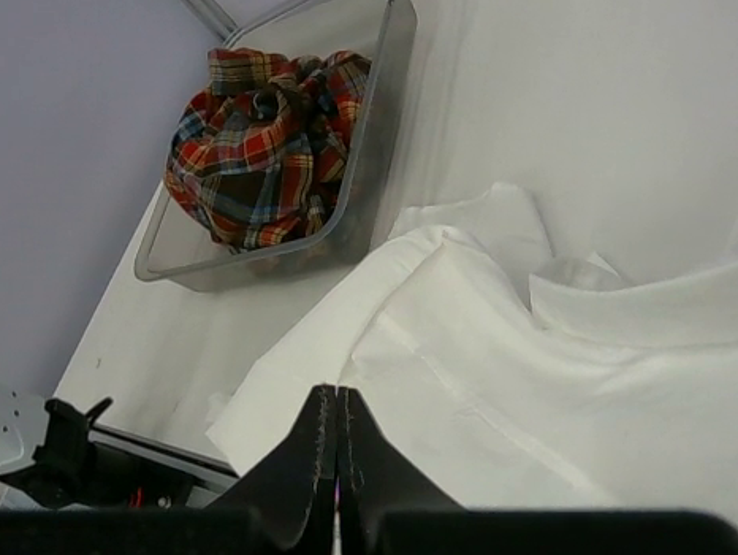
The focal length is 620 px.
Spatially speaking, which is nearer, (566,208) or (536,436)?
(536,436)

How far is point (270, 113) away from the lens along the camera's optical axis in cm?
66.2

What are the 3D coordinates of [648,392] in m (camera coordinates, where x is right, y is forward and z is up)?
(0.140, 0.313, -0.058)

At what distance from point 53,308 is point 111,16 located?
46.2 cm

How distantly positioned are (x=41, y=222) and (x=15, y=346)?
0.181 metres

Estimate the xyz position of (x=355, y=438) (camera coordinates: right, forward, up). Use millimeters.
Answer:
(-2, 105, -28)

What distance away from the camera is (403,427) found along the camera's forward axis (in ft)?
1.280

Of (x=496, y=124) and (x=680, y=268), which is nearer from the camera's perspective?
(x=680, y=268)

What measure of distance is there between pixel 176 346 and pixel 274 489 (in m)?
0.701

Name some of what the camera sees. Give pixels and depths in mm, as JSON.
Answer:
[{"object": "container", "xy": [377, 83], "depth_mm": 661}]

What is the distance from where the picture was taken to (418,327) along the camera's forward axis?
0.444 m

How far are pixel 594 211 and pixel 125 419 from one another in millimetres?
568

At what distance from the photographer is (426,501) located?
79 mm

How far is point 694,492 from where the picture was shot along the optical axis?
26.7 cm

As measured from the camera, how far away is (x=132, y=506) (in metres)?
0.626

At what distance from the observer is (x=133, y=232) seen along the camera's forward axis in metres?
0.999

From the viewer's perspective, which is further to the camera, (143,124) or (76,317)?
(143,124)

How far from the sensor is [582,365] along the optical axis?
35.9 cm
